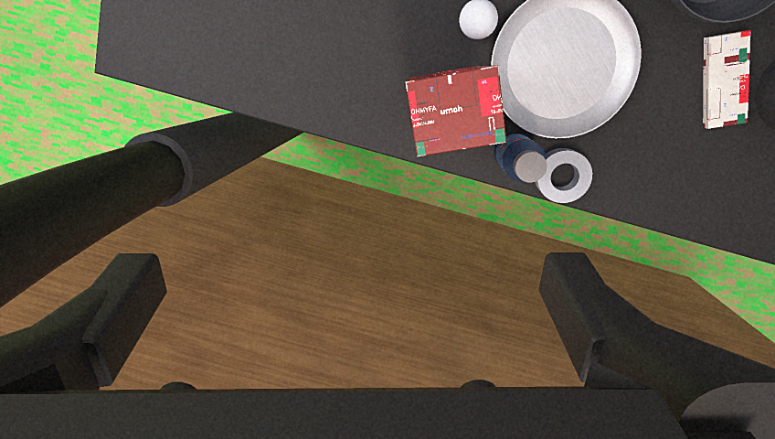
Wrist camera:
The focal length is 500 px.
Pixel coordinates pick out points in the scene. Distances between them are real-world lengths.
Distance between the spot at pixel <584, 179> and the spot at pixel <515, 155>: 4.7 inches
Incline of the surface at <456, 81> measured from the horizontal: 0°
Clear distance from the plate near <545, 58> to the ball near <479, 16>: 0.3 inches
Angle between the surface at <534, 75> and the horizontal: 0°
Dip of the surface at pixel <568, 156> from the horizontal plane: 0°
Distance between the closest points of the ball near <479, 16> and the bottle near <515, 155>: 4.2 inches
